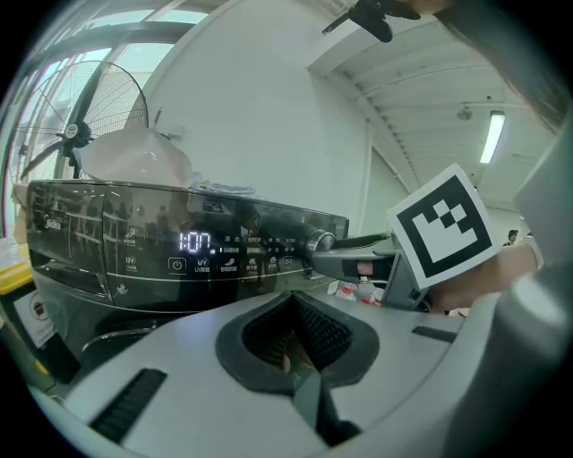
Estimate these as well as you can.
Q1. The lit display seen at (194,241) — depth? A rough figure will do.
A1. It's about 12cm away.

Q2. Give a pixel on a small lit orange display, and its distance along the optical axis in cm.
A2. I don't see the small lit orange display anywhere in the frame.

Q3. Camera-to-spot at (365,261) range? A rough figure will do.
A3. I'd say 12cm.

